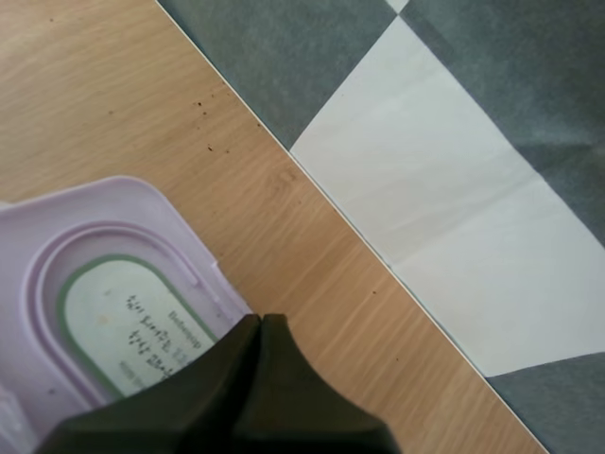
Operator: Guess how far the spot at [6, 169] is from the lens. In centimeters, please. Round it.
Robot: Roughly 13 centimeters.
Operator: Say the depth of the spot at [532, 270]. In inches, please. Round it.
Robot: About 6 inches.
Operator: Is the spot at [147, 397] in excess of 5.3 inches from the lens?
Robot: No
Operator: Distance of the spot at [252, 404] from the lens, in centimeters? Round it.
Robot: Its depth is about 6 centimeters.
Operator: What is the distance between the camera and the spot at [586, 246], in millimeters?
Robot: The spot at [586, 246] sits about 130 millimeters away.
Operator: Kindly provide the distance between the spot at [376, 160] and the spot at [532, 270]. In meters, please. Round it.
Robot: I get 0.08 meters.
